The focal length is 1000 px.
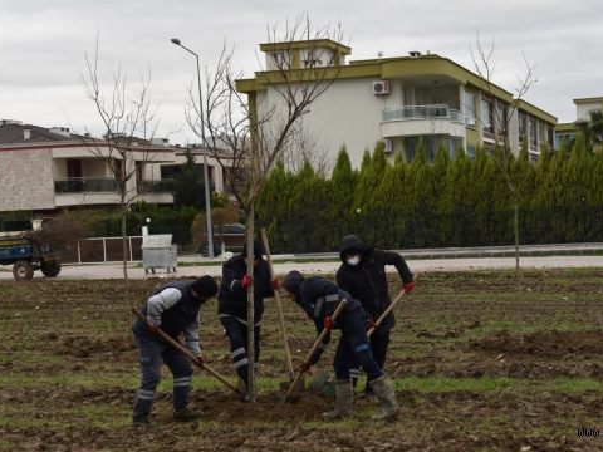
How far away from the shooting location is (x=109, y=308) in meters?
20.7

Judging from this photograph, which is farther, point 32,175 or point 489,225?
point 32,175

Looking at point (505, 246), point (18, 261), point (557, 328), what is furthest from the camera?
point (505, 246)

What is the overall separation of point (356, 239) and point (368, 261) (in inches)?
10.5

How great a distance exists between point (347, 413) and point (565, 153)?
31267mm

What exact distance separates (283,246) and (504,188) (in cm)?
960

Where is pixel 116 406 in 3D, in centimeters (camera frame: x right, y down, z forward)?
(-184, 180, 1003)

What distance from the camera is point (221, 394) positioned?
10.4 meters

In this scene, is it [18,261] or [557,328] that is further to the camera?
[18,261]

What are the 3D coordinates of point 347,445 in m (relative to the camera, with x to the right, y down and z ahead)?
(0.36, 1.72, 7.82)

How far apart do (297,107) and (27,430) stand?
4.00m

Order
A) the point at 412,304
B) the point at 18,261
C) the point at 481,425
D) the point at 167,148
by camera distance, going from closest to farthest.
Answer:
the point at 481,425
the point at 412,304
the point at 18,261
the point at 167,148

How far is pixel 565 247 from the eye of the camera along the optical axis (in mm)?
35655

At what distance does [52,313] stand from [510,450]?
14.4 metres

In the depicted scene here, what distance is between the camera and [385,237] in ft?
134

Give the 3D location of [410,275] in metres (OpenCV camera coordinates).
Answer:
(1.17, 0.53, 10.67)

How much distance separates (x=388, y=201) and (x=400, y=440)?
3289 cm

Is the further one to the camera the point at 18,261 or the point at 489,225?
the point at 489,225

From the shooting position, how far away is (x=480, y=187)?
3916cm

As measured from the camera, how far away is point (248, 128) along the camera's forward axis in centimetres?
1105

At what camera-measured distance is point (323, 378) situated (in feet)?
32.7

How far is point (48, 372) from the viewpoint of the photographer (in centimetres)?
1231

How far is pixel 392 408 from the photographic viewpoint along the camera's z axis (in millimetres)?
8780
